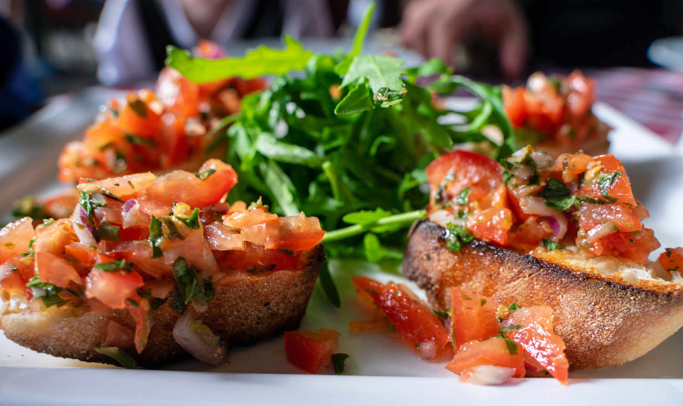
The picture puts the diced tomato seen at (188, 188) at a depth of 144 millimeters.
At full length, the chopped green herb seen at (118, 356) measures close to 11 millimeters.
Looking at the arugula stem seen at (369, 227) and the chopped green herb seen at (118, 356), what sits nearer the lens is the chopped green herb.
